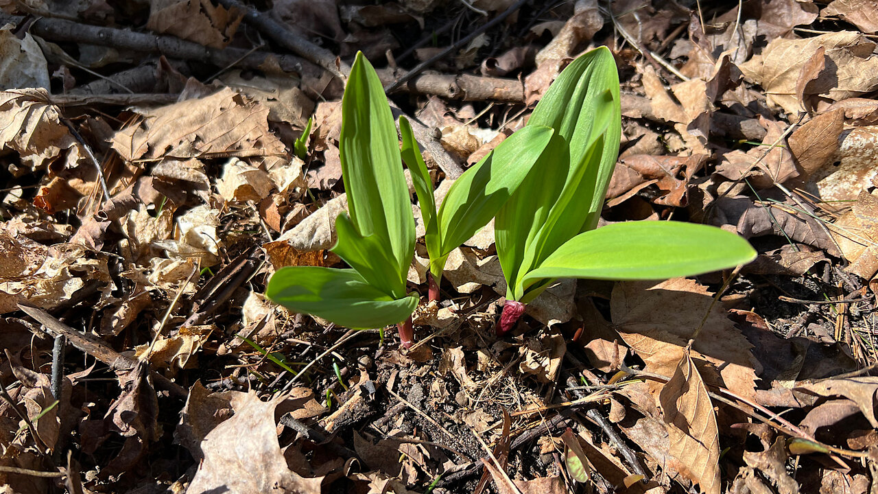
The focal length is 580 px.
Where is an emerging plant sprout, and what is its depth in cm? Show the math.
Location: (365, 224)
Edges: (352, 327), (368, 61)
Span in the image = sqrt((368 - 352)^2 + (327 - 61)^2) = 266 px
Actual span ≈ 12.2 cm
Distance from the camera = focal length * actual span / span in the image = 580 * 12.2 / 266 = 26.6 cm
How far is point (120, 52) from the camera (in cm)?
47.3
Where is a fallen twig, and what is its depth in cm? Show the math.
Location: (97, 349)
Edges: (18, 305), (187, 394)
Span in the image = sqrt((187 - 18)^2 + (394 - 305)^2) = 191 px
Actual span ≈ 10.6 cm
Distance from the camera = focal length * actual span / span in the image = 580 * 10.6 / 191 = 32.2 cm
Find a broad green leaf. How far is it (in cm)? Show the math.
Location: (564, 165)
Edges: (509, 296), (609, 52)
Span in the image = sqrt((609 - 509)^2 + (296 - 52)^2) = 264 px
Actual span ≈ 13.1 cm
Distance from the camera = focal length * actual span / span in the image = 580 * 13.1 / 264 = 28.8 cm
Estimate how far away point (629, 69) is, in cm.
48.1
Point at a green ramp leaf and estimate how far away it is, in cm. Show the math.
Location: (374, 169)
Edges: (357, 55), (398, 288)
Span in the image = sqrt((398 - 357)^2 + (288 - 55)^2) = 237 px
Actual span ≈ 11.2 cm
Distance from the camera = focal length * actual span / span in the image = 580 * 11.2 / 237 = 27.4 cm
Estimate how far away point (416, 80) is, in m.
0.467
